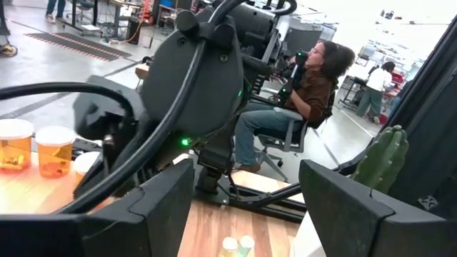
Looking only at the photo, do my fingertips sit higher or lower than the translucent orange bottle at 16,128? lower
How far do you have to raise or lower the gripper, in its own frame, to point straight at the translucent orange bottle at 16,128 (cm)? 4.9 centimeters down
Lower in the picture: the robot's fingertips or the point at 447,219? the point at 447,219
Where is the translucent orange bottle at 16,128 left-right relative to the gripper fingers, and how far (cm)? 30.2 centimeters left
